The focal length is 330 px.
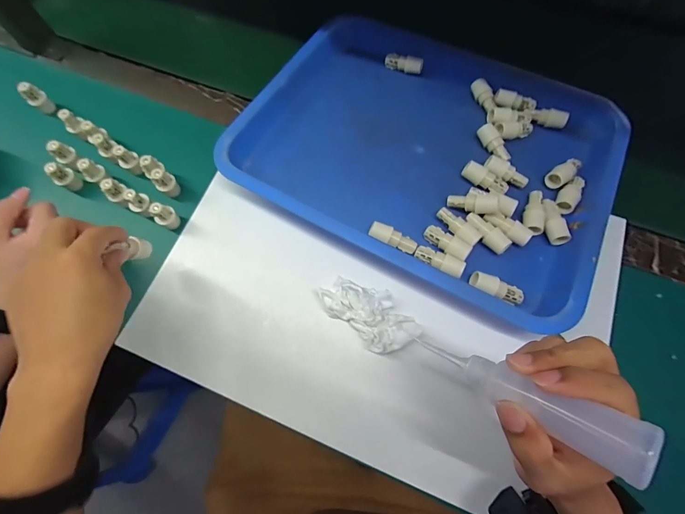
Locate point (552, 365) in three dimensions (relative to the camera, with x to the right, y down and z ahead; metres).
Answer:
(0.121, 0.062, 0.198)

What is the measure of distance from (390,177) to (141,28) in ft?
1.80

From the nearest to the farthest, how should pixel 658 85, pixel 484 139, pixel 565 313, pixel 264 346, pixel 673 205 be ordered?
pixel 565 313, pixel 264 346, pixel 484 139, pixel 658 85, pixel 673 205

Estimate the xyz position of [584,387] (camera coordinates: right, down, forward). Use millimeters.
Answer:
(127, 68, 181)

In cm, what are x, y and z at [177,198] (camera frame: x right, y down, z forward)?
(-21.4, -7.6, 42.6)

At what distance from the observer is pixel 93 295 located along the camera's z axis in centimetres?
24.3

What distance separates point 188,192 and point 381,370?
1.075 ft

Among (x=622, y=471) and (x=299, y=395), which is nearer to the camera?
(x=622, y=471)

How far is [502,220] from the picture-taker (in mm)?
379

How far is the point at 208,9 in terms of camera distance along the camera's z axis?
0.72 metres

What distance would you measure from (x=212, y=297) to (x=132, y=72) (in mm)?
382

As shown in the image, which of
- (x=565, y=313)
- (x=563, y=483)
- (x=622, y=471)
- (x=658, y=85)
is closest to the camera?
(x=622, y=471)

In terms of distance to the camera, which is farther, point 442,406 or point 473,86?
point 473,86

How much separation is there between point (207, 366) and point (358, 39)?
50.1 cm

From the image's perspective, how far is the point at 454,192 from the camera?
0.40 meters

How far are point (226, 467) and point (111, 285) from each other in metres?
0.35

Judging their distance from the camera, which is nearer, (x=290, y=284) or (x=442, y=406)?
(x=442, y=406)

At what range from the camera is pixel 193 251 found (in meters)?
0.40

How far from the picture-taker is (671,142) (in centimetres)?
63.0

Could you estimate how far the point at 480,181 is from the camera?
40.2cm

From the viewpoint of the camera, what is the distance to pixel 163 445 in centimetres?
89.4

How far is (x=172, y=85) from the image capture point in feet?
1.58

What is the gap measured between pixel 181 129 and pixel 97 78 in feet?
0.55
